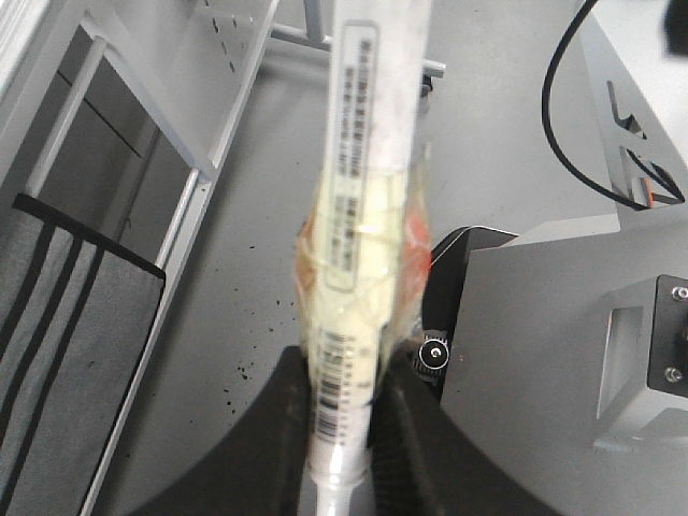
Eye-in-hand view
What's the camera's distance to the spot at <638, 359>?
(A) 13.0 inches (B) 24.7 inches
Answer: A
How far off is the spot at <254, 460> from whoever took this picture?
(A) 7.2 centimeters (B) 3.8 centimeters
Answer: A
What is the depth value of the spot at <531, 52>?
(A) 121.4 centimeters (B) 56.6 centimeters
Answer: A
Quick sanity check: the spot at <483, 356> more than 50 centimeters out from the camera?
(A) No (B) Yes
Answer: B
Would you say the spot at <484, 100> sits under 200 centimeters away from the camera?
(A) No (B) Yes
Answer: B
